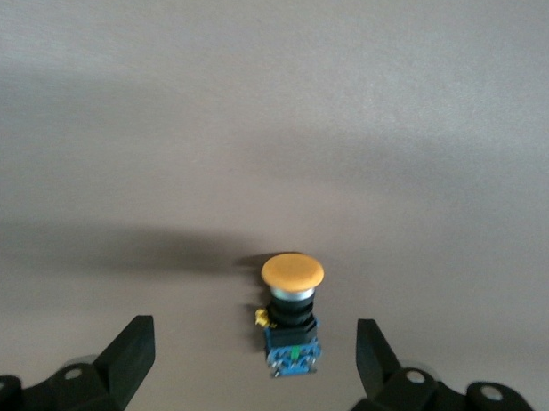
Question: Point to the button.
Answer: <292, 315>

